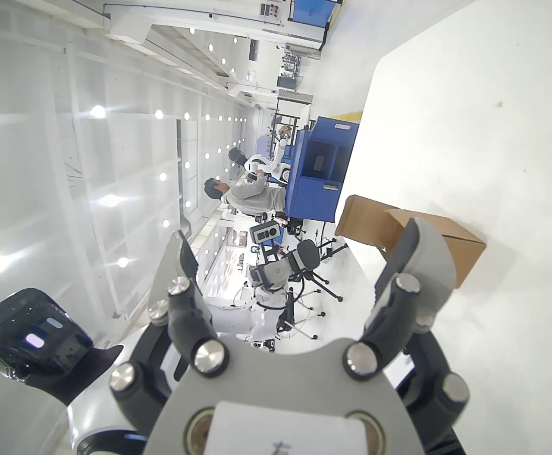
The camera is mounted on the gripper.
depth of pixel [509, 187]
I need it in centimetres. Approximately 24.9 centimetres.
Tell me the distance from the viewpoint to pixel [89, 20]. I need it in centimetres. 294.9 centimetres or so.
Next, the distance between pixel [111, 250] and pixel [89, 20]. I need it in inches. Best guess: 162.2 inches.
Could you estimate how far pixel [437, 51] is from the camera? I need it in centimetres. Approximately 40.0 centimetres.
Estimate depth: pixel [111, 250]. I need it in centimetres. Roughly 405.2 centimetres.
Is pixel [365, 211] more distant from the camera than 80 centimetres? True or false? False
